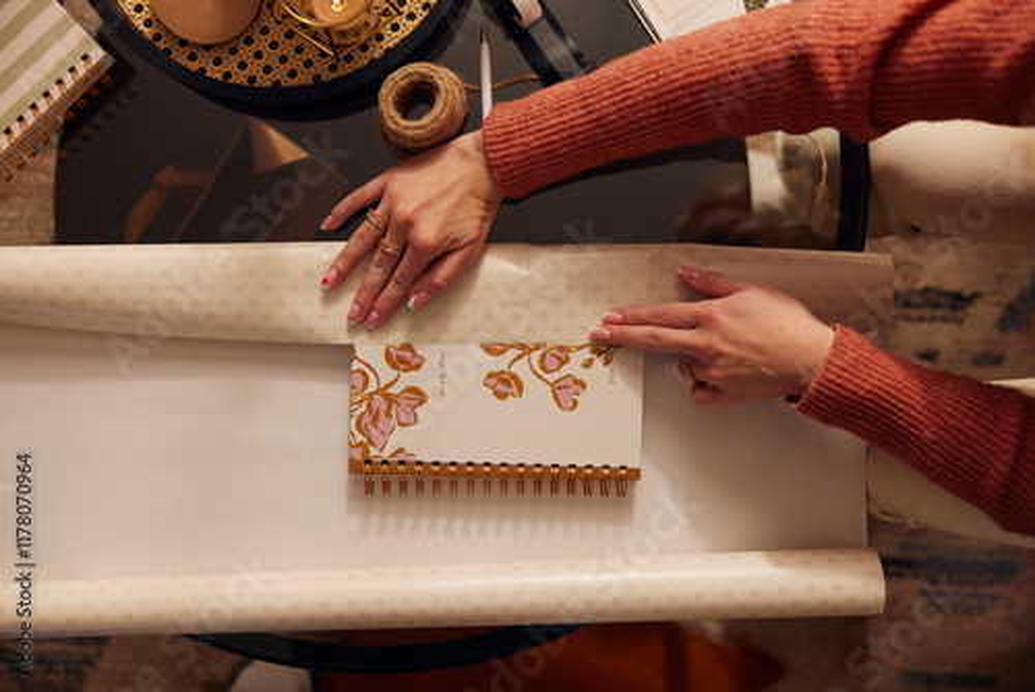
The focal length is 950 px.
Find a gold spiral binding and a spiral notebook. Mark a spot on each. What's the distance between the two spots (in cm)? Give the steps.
Gold spiral binding: at (491, 477), depth ≈ 69.4 cm
Spiral notebook: at (495, 419), depth ≈ 67.9 cm
Gap across the image ≈ 4.4 cm
Depth gap = 69.4 - 67.9 = 1.5 cm
Straight-line distance = √(gap across the image² + depth gap²) = √(4.4² + 1.5²) = 4.6 cm
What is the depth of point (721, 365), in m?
0.66
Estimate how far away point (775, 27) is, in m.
0.61
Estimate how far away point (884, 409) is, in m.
0.64
